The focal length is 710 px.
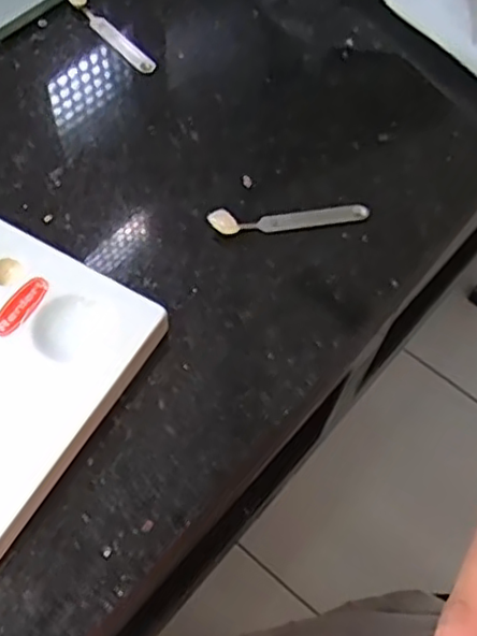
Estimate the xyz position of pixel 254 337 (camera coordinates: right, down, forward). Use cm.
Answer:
(0.5, 0.7, 22.9)

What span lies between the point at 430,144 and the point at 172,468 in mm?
160

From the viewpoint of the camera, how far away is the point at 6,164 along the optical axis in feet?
0.858

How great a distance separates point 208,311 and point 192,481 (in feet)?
0.193

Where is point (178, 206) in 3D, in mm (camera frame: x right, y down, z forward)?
(-22, -39, 256)

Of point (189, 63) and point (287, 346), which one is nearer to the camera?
point (287, 346)

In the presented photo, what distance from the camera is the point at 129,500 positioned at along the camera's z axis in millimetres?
198

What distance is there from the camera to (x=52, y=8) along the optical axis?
0.306m

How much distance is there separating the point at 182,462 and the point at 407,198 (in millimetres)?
128

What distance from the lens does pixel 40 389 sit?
8.05 inches

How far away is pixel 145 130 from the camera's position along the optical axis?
273 millimetres

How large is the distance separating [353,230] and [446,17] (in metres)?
0.108

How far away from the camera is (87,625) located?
0.180 m

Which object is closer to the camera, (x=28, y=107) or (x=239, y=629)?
(x=28, y=107)

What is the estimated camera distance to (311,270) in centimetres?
24.3

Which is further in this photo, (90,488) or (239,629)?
(239,629)

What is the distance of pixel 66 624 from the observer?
0.179 m

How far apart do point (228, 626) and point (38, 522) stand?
2.511ft

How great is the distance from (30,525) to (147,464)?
37mm

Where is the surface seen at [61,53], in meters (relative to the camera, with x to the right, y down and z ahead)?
(-0.073, -0.108, 0.295)

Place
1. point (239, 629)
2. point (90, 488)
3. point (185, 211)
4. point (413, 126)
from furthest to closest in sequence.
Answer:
point (239, 629) > point (413, 126) > point (185, 211) > point (90, 488)

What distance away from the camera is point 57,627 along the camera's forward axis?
0.586 ft

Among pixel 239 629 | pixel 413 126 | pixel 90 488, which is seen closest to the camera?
pixel 90 488
